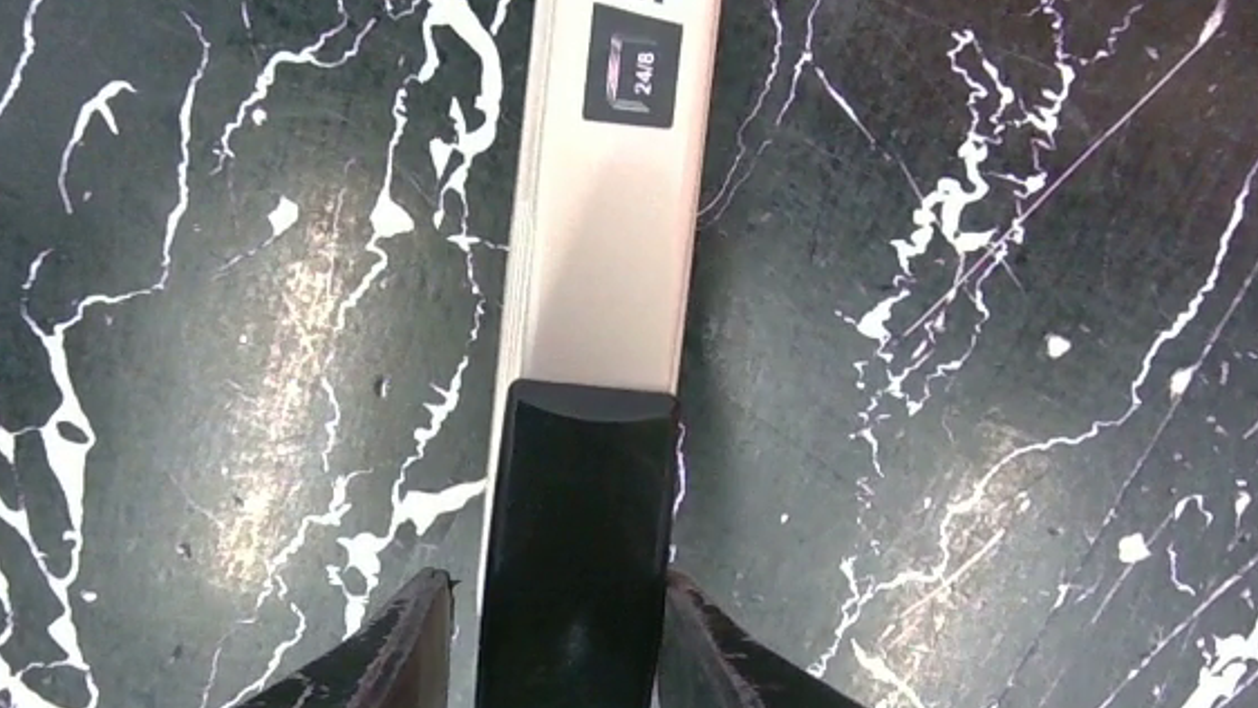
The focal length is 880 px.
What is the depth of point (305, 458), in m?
0.185
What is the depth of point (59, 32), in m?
0.162
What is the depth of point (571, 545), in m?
0.140
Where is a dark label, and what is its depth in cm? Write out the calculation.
Location: (634, 52)
Opposite edges: (626, 124), (638, 15)
Span in pixels = √((638 − 626)² + (124 − 15)²) = 110 px
Actual span ≈ 1.6 cm
Distance = focal length × actual span / span in pixels = 880 × 1.6 / 110 = 12.8 cm
